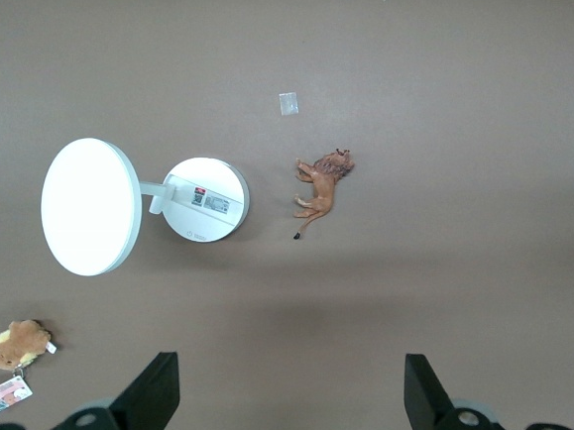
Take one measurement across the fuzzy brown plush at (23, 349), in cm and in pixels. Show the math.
Real size ≈ 6.6 cm
Edge pixels: (23, 321), (23, 366)
Size in the image = 366 - 321 = 45 px
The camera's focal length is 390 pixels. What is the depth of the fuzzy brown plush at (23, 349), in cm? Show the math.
Distance from the camera = focal length · real size / size in the image = 390 · 6.6 / 45 = 57.2 cm
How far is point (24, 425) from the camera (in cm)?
60.9
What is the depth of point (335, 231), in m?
0.564
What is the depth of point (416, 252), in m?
0.564
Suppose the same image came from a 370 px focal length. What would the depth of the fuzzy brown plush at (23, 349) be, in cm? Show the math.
Distance from the camera = focal length · real size / size in the image = 370 · 6.6 / 45 = 54.3 cm
